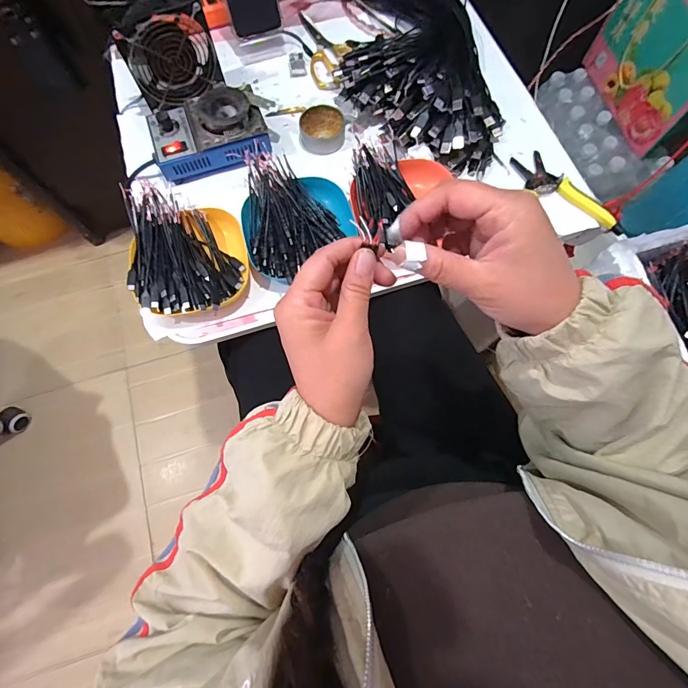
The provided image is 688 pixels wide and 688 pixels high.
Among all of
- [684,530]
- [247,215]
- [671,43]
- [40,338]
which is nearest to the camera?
[684,530]

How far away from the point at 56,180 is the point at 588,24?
1.241 m

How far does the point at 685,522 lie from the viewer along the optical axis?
212 mm

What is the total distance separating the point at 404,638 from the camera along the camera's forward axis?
0.667ft

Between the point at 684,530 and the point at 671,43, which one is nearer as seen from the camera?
the point at 684,530

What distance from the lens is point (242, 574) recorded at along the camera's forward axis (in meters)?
0.252

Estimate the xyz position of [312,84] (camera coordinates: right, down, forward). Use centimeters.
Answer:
(-4.8, -39.9, 59.3)

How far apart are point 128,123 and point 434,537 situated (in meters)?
0.669

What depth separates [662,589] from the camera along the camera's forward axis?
0.535 ft

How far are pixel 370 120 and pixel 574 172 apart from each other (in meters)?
0.295

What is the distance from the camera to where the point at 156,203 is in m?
0.469

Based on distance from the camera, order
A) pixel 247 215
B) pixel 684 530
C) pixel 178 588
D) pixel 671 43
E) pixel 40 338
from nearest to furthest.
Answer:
pixel 684 530 → pixel 178 588 → pixel 247 215 → pixel 671 43 → pixel 40 338

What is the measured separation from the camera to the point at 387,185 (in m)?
0.487

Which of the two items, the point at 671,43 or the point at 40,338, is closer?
the point at 671,43

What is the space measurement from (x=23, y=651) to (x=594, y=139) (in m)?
1.663

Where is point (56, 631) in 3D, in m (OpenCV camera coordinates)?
(-0.587, 0.587, 0.787)

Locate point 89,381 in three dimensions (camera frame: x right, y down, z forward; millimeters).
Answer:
(-640, 94, 969)

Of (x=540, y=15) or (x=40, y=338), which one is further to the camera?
(x=40, y=338)

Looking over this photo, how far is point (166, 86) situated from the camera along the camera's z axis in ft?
1.785

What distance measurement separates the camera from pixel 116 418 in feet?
3.118

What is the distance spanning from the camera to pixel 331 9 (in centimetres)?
64.6

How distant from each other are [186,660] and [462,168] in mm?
597

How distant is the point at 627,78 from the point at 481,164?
66.5cm
